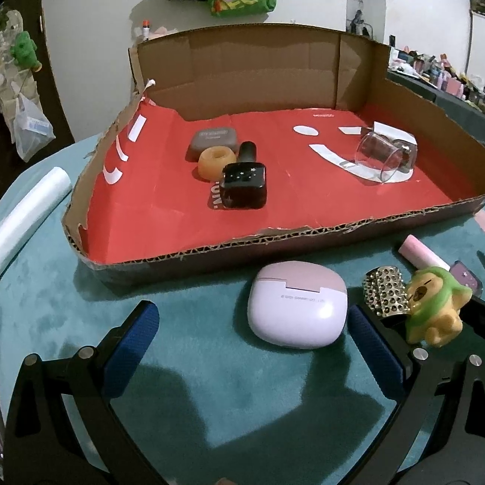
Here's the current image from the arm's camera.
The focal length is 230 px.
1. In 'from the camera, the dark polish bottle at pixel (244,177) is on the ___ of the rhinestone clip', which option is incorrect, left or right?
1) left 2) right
2
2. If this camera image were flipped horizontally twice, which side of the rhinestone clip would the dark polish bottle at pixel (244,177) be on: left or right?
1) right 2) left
2
